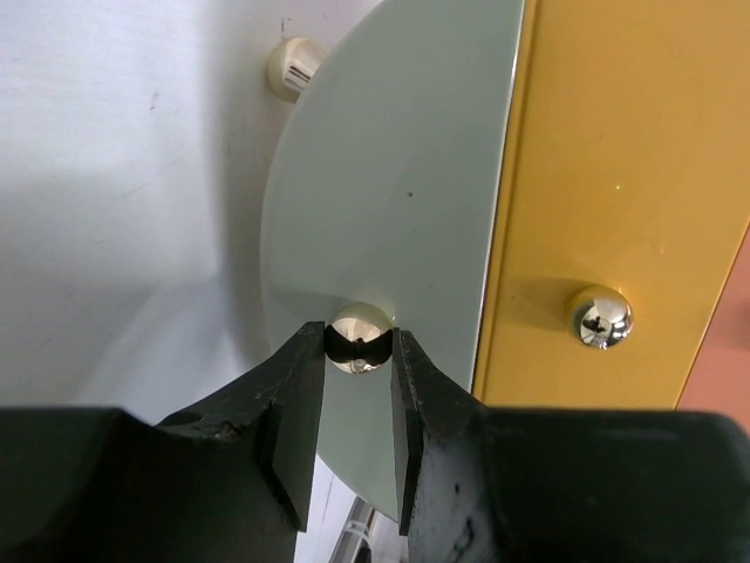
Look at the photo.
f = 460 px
Measured in 3D, the distance from the yellow drawer at <626, 181> to the shiny round knob at <600, 313> is two inches.
